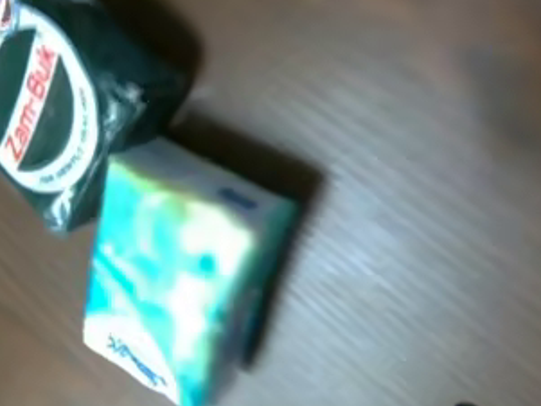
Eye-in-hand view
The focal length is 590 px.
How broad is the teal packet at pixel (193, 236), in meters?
0.054m
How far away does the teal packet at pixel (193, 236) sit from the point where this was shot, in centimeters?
15.8cm, roughly.
